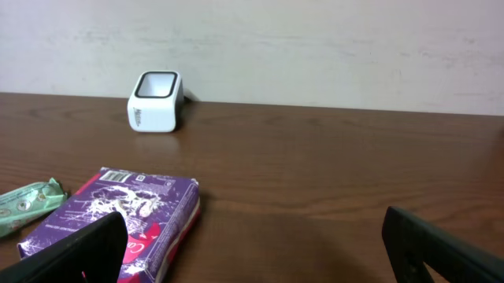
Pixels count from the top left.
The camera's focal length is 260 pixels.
To push the purple box near <154, 200> off the nearer of the photo's left and right edges, which side of it do I poke, right or left?

Right.

To approach the teal packet near <27, 203> from its side facing toward the gripper, should you come in from the left or right, in the camera's view?

Right.

If you push the teal packet near <27, 203> toward the centre of the photo, on which side of it are you, right or left?

Left.

